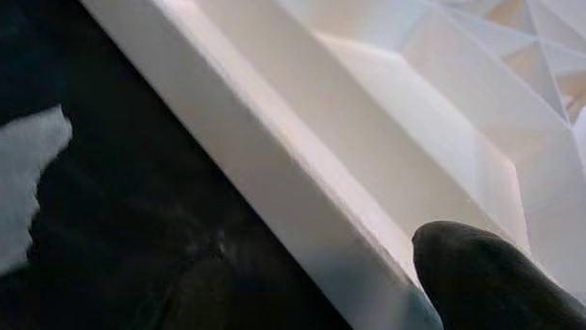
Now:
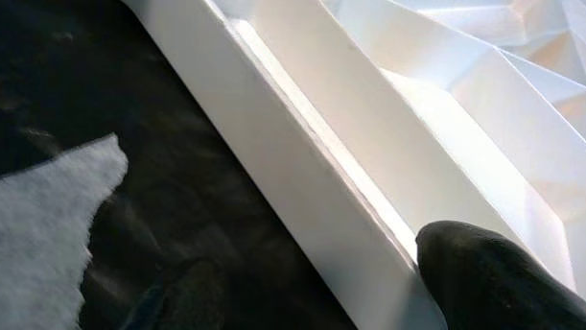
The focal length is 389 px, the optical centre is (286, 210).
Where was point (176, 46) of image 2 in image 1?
[117, 19]
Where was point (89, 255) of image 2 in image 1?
[40, 206]
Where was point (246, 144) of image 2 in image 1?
[185, 102]
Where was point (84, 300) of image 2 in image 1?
[36, 243]
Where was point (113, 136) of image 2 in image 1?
[59, 105]
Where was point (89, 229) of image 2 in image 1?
[40, 184]
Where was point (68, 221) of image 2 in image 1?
[19, 177]
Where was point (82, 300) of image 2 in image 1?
[34, 243]
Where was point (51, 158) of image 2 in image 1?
[1, 125]
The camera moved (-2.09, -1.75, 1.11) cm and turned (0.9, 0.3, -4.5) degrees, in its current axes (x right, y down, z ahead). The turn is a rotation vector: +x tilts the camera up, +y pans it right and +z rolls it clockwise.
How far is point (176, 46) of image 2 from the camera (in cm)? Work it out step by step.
Same point in image 1: (117, 19)
Lens distortion: small
With the camera's turn undone = (117, 19) rotated by (-0.9, -0.3, 4.5) degrees = (131, 13)
Parallax in x = 131 − 176 = -45 px
Pixels from centre = 131 − 286 = -155 px
Depth = (focal length × move right − pixels from centre × move ahead) ÷ parallax = (389 × (-2.09) − (-155) × 1.11) ÷ (-45) = (-813.01 − (-172.05)) ÷ (-45) = -640.96 ÷ (-45) = 14.2 cm
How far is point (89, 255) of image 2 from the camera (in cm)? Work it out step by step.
Same point in image 1: (40, 206)
Lens distortion: small
With the camera's turn undone = (40, 206) rotated by (-0.9, -0.3, 4.5) degrees = (38, 193)
Parallax in y = 193 − 255 = -62 px
Pixels from centre = 193 − 210 = -17 px
Depth = (focal length × move down − pixels from centre × move ahead) ÷ parallax = (389 × (-1.75) − (-17) × 1.11) ÷ (-62) = (-680.75 − (-18.87)) ÷ (-62) = -661.88 ÷ (-62) = 10.7 cm
